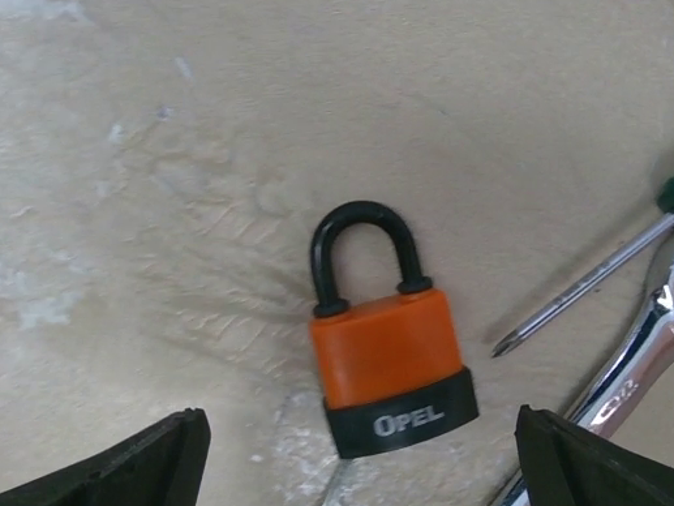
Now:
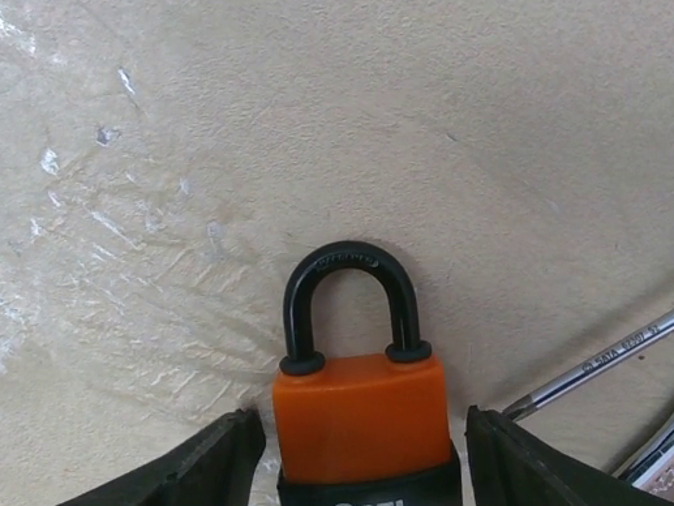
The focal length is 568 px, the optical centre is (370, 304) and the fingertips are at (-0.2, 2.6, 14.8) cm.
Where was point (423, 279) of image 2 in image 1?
[422, 228]
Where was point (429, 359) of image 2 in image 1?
[431, 289]
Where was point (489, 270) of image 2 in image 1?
[475, 219]
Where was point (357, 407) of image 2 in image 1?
[379, 328]
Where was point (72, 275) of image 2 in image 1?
[132, 232]
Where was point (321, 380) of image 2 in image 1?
[345, 316]
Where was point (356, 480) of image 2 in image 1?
[387, 396]
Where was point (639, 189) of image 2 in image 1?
[585, 152]
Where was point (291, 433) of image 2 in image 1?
[325, 363]
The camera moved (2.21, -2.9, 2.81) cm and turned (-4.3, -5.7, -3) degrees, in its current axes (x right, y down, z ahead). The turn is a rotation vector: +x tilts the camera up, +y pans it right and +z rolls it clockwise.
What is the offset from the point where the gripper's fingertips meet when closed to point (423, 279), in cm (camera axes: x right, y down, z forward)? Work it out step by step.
In image 1: (422, 228)
Lens distortion: small
With the camera's turn undone = (422, 228) rotated by (4.3, 5.7, 3) degrees = (486, 187)
Disparity in y = 187 - 279 = -92 px
Pixels from centre = 187 - 304 = -117 px
Depth = (focal length × move down - pixels from centre × move ahead) / disparity = (568 × (-2.9) - (-117) × 2.81) / (-92) = (-1647.2 - (-328.77)) / (-92) = -1318.43 / (-92) = 14.3 cm
Right of the camera = (x - centre x) × depth / focal length = (423 - 370) × 14.3 / 568 = 1.3 cm
Down from the camera = (y - centre y) × depth / focal length = (279 - 304) × 14.3 / 568 = -0.6 cm
Offset = (right, down, depth) - fingertips = (1.3, -0.6, 14.3) - (-0.2, 2.6, 14.8) = (1.5, -3.2, -0.5) cm
Is that point where the fingertips would close? no
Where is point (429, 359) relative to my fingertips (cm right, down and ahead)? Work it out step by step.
In image 1: (431, 289)
Lens distortion: small
With the camera's turn undone = (431, 289) rotated by (4.3, 5.7, 3) degrees = (491, 250)
Disparity in y = 250 - 359 = -109 px
Pixels from centre = 250 - 304 = -54 px
Depth = (focal length × move down - pixels from centre × move ahead) / disparity = (568 × (-2.9) - (-54) × 2.81) / (-109) = (-1647.2 - (-151.74)) / (-109) = -1495.46 / (-109) = 13.7 cm
Right of the camera = (x - centre x) × depth / focal length = (429 - 370) × 13.7 / 568 = 1.4 cm
Down from the camera = (y - centre y) × depth / focal length = (359 - 304) × 13.7 / 568 = 1.3 cm
Offset = (right, down, depth) - fingertips = (1.4, 1.3, 13.7) - (-0.2, 2.6, 14.8) = (1.6, -1.3, -1.1) cm
Is that point where the fingertips would close? maybe
